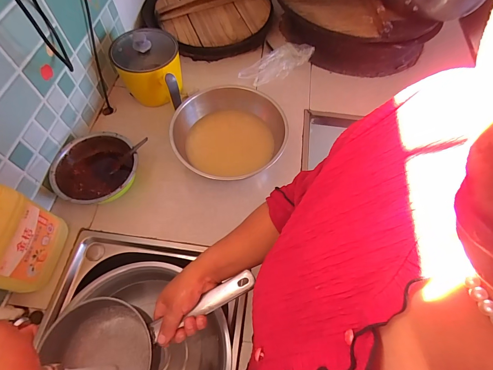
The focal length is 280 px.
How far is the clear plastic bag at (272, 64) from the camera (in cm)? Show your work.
Opposite edges: (253, 85), (314, 46)
True size ≈ 20.1 cm
Size in the image = √((314 − 253)² + (85 − 46)²) = 72 px
Distance = focal length × true size / size in the image = 280 × 20.1 / 72 = 78.2 cm
